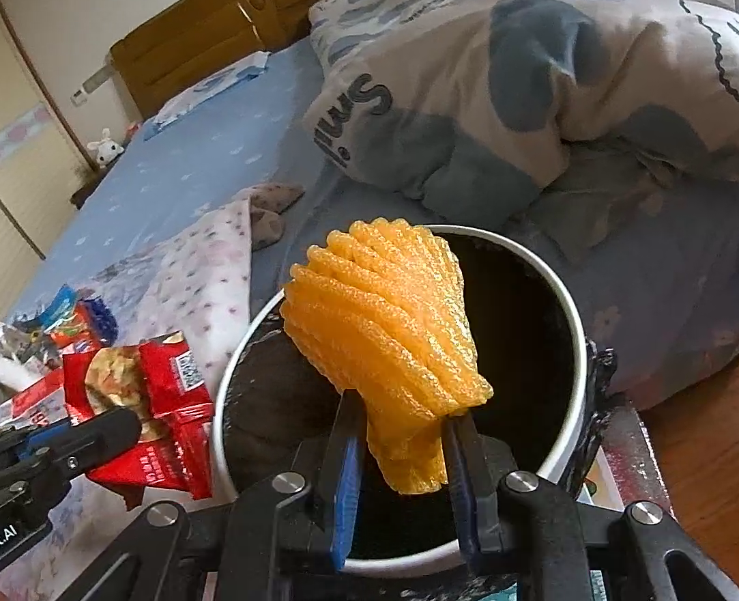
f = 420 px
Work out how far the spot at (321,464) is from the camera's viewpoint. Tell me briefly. The camera sees the spot at (321,464) at a depth of 0.087 metres.
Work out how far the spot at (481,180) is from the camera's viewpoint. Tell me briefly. The camera sees the spot at (481,180) at a depth of 0.349 metres.
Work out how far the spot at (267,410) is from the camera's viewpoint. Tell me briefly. The camera sees the spot at (267,410) at a depth of 0.257 metres.
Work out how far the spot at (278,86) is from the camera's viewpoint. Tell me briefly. The camera sees the spot at (278,86) at a depth of 1.244 metres.
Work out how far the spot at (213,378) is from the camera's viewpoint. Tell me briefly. The camera sees the spot at (213,378) at a depth of 0.278 metres.
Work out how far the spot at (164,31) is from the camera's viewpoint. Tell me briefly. The camera sees the spot at (164,31) at a depth of 1.730 metres.
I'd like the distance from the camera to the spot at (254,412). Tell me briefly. In this image, the depth of the spot at (254,412) is roughly 0.247 metres.
